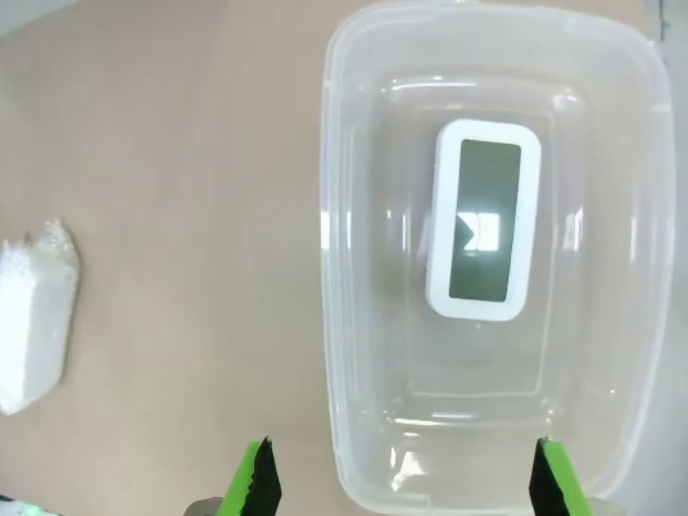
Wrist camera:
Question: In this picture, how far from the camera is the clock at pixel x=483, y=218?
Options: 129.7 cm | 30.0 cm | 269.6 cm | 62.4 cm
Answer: 30.0 cm

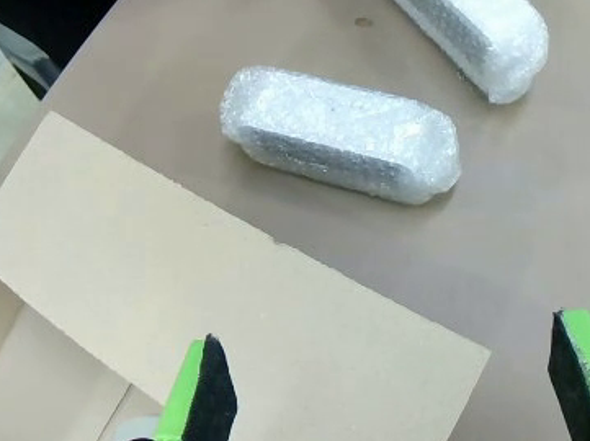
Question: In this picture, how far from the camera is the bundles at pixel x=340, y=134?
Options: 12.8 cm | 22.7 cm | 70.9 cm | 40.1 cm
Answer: 40.1 cm

